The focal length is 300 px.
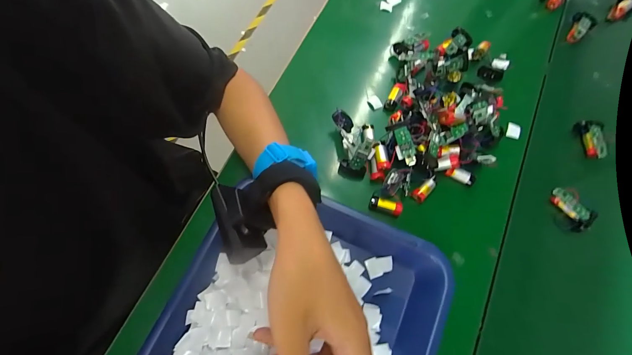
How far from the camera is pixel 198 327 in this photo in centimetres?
30.3

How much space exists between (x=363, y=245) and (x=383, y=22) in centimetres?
35.0

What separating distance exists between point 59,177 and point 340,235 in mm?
293

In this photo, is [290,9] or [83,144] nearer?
[83,144]

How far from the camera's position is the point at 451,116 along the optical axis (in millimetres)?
355

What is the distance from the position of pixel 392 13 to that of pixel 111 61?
40.7 cm

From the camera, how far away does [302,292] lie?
199 millimetres

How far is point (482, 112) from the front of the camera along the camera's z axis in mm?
335

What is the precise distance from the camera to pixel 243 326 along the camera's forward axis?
1.011 feet

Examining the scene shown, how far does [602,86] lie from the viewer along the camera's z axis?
44.5cm

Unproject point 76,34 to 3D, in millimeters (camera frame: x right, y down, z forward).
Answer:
(-143, -85, 180)

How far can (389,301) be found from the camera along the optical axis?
1.077ft

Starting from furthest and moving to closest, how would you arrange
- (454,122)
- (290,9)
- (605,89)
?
(290,9)
(605,89)
(454,122)

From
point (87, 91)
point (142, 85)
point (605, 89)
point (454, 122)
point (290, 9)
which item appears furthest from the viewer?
point (290, 9)

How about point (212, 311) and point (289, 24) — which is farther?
point (289, 24)

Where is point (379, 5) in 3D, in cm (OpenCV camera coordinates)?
(9.9, -26.9, 47.3)

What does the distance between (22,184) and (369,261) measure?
35.2 cm

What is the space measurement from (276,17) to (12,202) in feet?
5.499

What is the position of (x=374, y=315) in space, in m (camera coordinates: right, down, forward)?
(0.061, 0.144, 0.317)

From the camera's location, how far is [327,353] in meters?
0.239

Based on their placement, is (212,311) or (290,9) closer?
(212,311)

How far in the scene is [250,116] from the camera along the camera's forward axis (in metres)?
0.320

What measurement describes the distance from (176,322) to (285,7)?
68.40 inches
